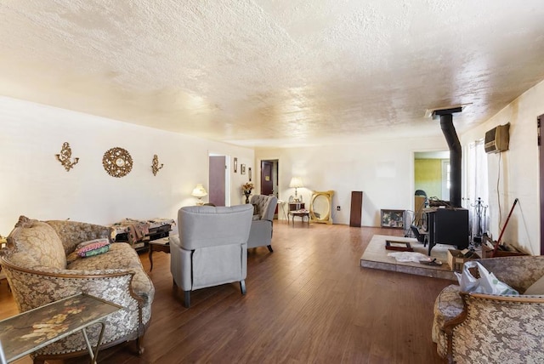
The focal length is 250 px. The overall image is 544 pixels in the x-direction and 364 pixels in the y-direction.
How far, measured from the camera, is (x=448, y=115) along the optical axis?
381 cm

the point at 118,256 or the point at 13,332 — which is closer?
the point at 13,332

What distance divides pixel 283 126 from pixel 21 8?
3.76 meters

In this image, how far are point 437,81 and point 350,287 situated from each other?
2482 mm

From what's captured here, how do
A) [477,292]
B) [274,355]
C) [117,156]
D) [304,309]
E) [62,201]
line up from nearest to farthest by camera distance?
[477,292], [274,355], [304,309], [62,201], [117,156]

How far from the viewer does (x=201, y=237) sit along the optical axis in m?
2.62

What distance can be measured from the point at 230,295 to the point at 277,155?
19.8 ft

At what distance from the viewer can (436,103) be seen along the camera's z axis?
346 cm

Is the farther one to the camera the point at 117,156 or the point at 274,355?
the point at 117,156

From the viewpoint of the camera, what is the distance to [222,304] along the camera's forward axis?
2.63 metres

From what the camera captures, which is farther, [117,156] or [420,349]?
[117,156]

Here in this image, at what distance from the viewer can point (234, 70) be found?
7.80ft

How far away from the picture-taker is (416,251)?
14.2 feet

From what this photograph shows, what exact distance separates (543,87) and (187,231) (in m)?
3.96

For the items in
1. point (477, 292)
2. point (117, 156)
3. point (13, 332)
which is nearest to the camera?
point (13, 332)

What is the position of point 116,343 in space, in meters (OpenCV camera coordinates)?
(-1.08, 1.12, 1.77)

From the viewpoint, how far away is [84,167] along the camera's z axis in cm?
400

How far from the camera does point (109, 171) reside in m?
4.32

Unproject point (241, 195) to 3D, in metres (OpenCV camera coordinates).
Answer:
(-0.95, 0.41, 7.98)

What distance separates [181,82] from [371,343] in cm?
297

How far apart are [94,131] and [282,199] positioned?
18.0ft

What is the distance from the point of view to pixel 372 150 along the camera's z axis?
7.04m

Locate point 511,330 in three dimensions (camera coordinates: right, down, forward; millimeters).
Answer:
(1197, 742, 1271)
